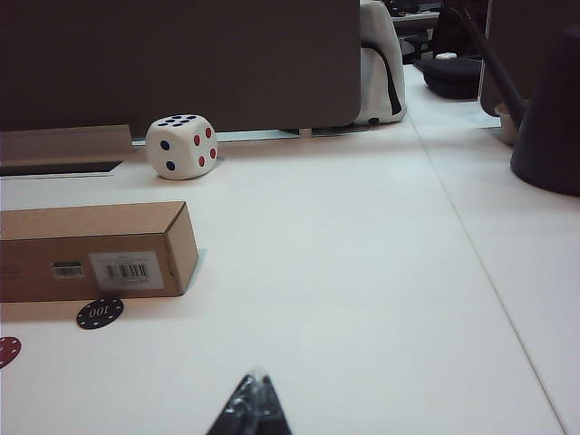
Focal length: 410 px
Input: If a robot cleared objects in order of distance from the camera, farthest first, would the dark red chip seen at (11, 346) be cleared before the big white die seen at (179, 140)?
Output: no
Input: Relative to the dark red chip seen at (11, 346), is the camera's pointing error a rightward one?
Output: yes
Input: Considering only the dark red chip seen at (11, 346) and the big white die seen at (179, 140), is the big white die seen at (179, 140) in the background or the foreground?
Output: the background
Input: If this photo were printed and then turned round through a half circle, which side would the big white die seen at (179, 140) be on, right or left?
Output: right
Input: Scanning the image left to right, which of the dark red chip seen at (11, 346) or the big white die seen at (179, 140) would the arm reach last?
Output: the big white die
